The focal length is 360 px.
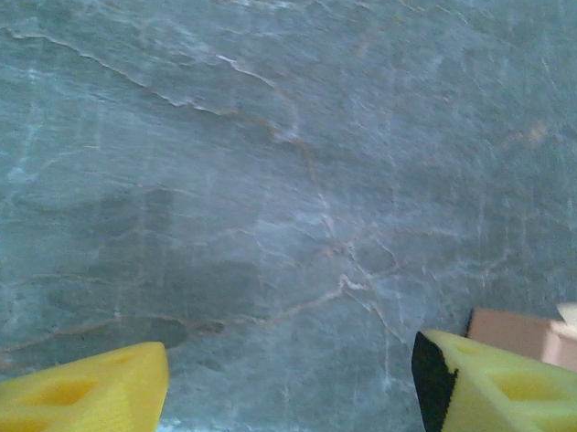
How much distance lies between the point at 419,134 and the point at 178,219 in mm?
119

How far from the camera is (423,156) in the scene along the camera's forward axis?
17.5 cm

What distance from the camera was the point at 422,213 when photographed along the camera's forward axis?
174 mm

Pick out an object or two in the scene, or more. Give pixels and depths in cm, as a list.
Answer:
- box (512,331): 16.9 cm

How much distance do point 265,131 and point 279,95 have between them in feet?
0.054

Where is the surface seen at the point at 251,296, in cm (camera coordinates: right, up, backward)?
(-1.5, -3.1, -14.0)

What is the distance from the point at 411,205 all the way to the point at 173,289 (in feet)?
0.371

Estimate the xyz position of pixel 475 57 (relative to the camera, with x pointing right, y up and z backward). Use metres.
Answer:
(0.099, 0.084, -0.190)

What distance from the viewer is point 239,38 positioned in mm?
138

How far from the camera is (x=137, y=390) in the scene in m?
0.072

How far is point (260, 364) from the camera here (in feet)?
0.464

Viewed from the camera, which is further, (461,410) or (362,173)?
(362,173)

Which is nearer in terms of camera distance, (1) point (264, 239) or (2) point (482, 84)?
(1) point (264, 239)

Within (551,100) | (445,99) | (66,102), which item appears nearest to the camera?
(66,102)

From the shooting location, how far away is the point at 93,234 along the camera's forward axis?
118mm

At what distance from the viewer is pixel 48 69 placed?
0.372 feet

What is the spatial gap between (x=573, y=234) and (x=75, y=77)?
27.6cm

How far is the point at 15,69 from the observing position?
0.360 feet
